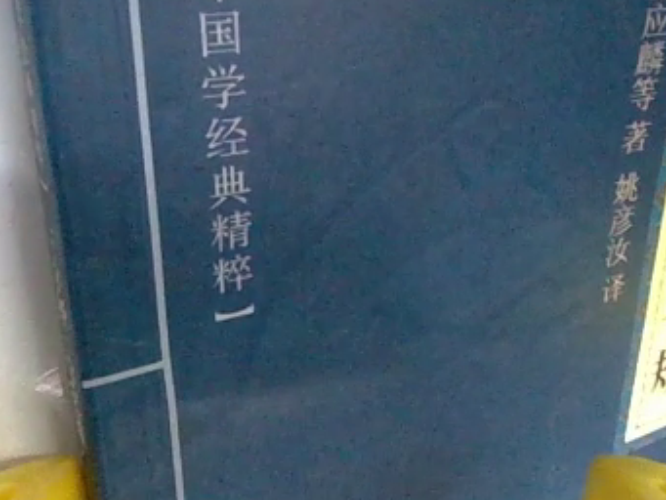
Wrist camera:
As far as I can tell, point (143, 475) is 0.09m from the camera.
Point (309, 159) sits 0.08m from the camera.
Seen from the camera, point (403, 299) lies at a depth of 0.09m.
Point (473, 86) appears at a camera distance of 0.09m.
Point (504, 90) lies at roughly 0.09m from the camera.
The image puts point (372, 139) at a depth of 0.08m.
